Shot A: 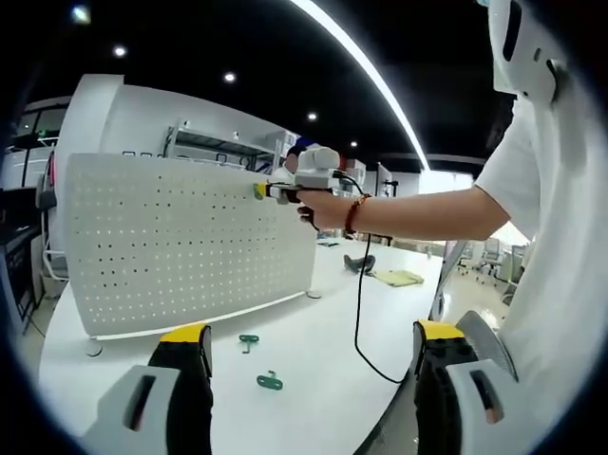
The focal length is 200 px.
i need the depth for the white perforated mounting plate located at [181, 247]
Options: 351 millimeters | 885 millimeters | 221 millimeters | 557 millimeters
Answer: 351 millimeters
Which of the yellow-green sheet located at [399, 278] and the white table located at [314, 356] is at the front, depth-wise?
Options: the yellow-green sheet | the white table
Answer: the white table
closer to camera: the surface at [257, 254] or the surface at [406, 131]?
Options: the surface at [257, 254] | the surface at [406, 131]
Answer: the surface at [257, 254]
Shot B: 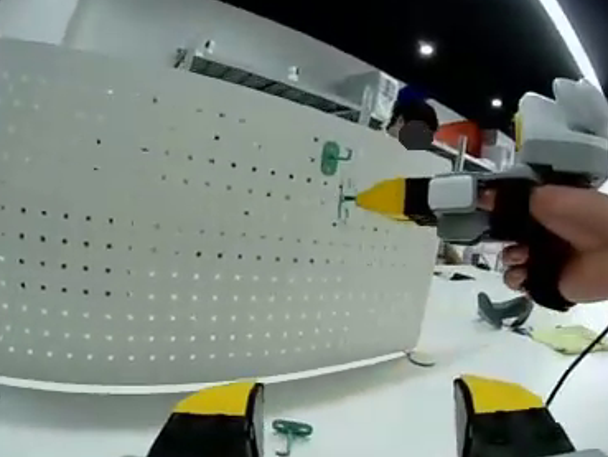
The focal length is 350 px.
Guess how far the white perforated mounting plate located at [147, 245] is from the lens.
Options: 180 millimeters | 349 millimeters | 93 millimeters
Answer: 349 millimeters
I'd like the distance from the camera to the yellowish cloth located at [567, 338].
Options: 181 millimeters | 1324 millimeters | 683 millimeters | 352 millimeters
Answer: 683 millimeters
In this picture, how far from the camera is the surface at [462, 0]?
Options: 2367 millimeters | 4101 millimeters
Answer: 2367 millimeters
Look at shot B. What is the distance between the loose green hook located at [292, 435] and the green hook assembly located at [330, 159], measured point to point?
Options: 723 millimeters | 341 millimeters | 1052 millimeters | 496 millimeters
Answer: 341 millimeters
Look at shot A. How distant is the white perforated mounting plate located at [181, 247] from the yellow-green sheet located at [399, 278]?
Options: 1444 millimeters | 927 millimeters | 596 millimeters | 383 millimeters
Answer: 927 millimeters
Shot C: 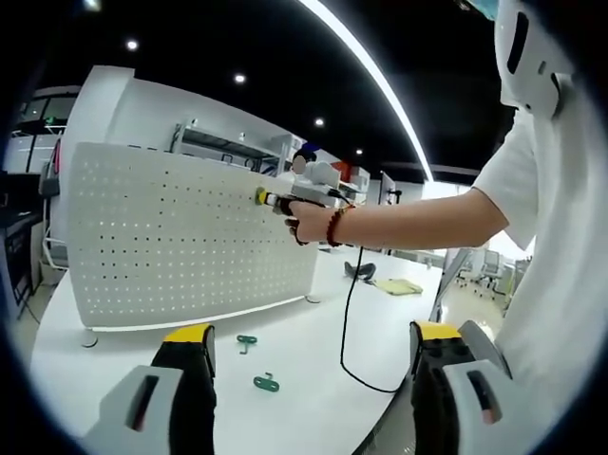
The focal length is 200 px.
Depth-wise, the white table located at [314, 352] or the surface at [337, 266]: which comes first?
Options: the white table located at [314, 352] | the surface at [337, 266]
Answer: the white table located at [314, 352]
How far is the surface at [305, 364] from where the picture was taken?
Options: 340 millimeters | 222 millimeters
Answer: 340 millimeters
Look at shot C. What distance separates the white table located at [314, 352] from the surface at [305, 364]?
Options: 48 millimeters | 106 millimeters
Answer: 48 millimeters
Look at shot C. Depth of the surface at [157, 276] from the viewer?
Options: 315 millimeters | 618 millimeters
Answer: 315 millimeters
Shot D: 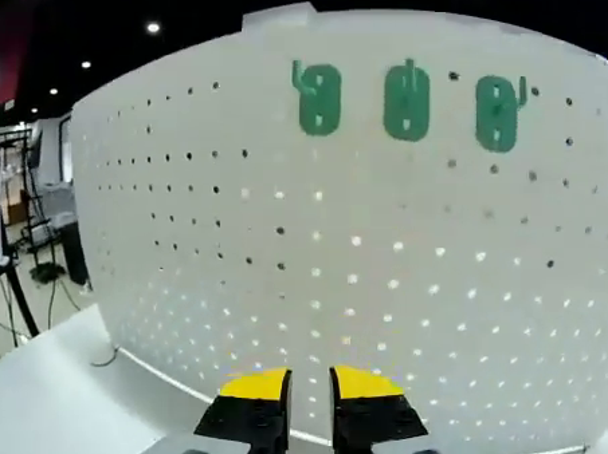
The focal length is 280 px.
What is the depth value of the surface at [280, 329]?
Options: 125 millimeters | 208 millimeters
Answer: 208 millimeters
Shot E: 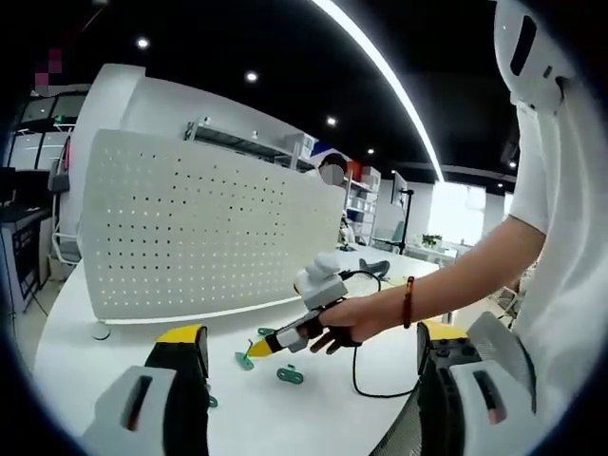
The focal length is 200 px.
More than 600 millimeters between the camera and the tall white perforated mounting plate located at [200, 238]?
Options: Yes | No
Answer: No
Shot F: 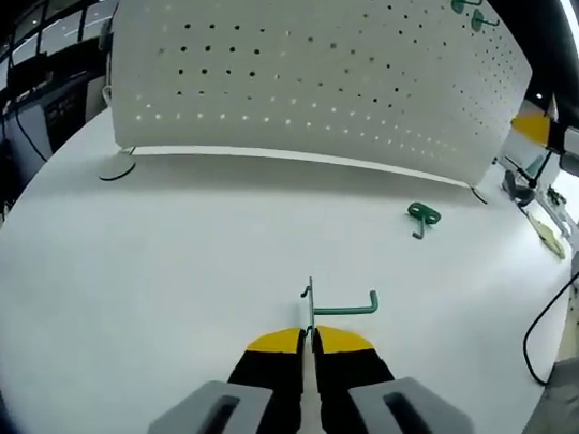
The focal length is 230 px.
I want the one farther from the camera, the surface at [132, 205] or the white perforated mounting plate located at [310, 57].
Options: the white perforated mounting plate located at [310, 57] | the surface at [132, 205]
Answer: the white perforated mounting plate located at [310, 57]
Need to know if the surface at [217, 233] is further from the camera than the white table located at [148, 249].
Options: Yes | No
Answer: Yes
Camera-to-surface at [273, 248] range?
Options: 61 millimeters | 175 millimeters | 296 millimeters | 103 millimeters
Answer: 175 millimeters
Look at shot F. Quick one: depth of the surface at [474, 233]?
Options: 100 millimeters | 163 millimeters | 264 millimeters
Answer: 264 millimeters
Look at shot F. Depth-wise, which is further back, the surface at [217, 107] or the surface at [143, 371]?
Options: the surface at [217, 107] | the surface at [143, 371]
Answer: the surface at [217, 107]
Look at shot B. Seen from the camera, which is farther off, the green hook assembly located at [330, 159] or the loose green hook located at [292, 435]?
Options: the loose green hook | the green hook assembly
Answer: the green hook assembly
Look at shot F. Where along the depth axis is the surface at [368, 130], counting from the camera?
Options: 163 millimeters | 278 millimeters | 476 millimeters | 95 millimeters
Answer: 278 millimeters
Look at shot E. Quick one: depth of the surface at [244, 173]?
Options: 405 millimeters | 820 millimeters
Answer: 405 millimeters
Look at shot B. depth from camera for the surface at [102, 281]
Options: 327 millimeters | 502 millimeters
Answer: 327 millimeters
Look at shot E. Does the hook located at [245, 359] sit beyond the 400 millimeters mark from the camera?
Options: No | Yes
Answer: No
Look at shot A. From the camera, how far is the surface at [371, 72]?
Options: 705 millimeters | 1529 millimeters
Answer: 1529 millimeters
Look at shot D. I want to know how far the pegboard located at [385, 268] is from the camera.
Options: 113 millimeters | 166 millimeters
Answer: 166 millimeters
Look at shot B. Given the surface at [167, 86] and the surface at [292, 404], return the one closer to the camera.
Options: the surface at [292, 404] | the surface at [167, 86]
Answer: the surface at [167, 86]
